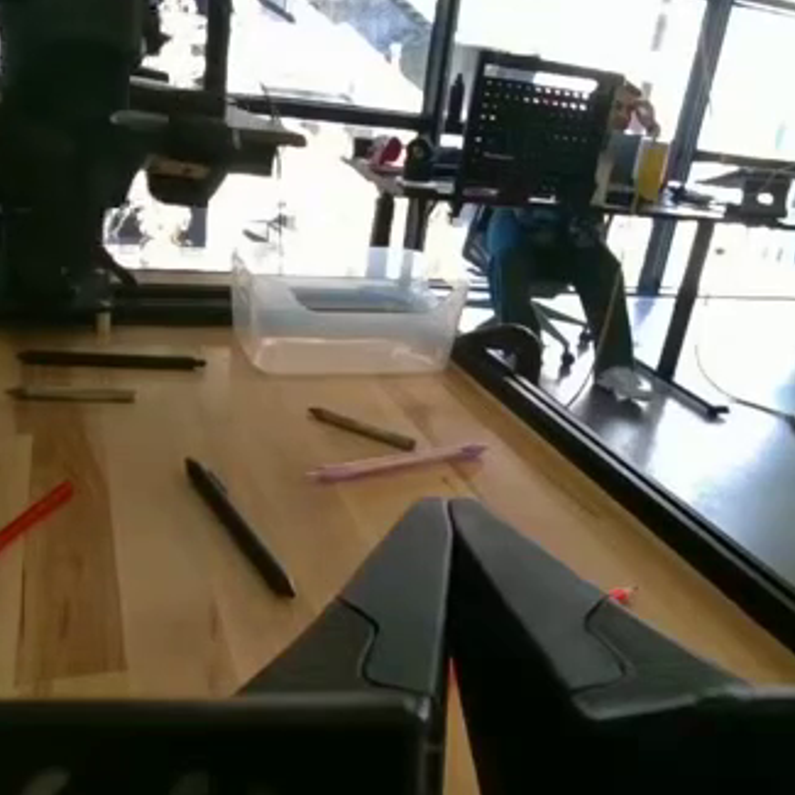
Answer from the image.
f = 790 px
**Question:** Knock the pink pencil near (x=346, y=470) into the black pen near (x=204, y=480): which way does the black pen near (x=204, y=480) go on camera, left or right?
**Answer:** left

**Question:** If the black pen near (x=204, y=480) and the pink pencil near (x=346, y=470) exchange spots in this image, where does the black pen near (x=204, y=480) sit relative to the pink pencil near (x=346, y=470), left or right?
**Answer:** right

